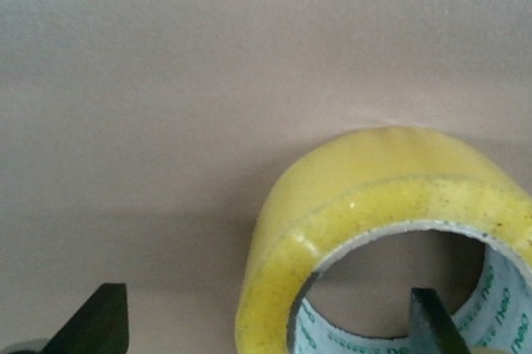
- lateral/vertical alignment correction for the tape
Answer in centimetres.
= right 3.1 / up 5.0
